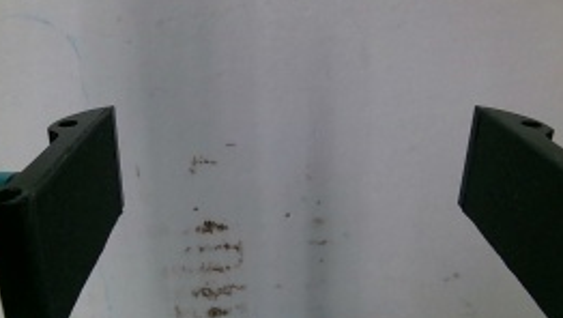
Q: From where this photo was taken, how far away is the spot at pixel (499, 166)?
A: ~3.9 in
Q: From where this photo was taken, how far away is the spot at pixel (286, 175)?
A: ~9.1 in
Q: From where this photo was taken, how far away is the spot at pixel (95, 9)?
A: ~9.1 in
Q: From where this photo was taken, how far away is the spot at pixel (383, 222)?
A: ~9.1 in
